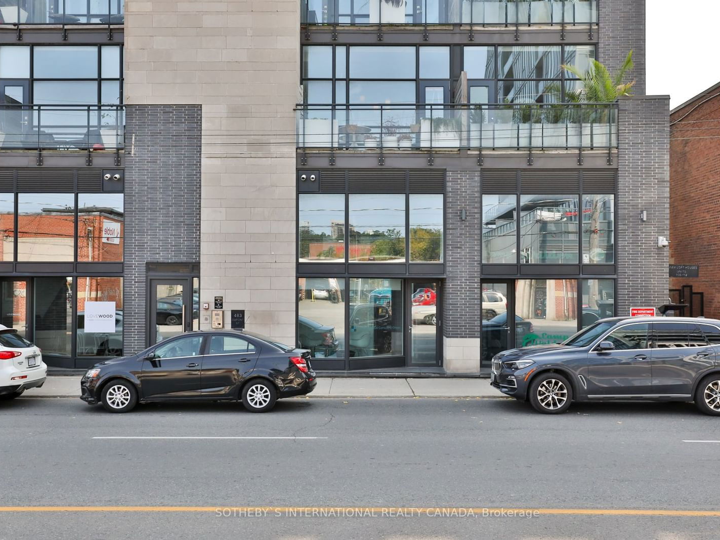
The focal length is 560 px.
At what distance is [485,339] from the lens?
1534cm

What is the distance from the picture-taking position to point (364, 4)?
15.7 m

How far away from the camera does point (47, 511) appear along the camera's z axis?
5.53 meters

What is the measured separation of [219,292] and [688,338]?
10812 mm

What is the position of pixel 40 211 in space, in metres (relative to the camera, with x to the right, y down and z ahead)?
(-8.51, -1.56, 15.26)

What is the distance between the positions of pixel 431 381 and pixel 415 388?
39.5 inches

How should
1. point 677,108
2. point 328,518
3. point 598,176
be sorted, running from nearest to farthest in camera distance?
point 328,518 → point 598,176 → point 677,108

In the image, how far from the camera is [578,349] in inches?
400

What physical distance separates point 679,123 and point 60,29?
62.9 ft

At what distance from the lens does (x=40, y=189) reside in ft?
49.9

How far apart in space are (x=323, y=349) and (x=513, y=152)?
732cm

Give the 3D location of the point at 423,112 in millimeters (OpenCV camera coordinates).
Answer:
(1688, -4188, 14925)

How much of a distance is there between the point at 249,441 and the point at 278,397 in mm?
2146

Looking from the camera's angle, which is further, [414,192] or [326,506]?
[414,192]

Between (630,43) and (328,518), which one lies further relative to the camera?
(630,43)

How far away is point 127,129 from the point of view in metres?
15.1

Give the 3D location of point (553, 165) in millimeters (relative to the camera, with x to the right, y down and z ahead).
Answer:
(5143, -2764, 14765)

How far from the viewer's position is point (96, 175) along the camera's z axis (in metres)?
15.2

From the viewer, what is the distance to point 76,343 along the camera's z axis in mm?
15229

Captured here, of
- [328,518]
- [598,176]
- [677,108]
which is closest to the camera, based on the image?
[328,518]

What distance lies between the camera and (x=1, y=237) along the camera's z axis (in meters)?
15.3

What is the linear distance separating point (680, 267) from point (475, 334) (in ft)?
19.6

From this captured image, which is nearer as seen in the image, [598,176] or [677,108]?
[598,176]
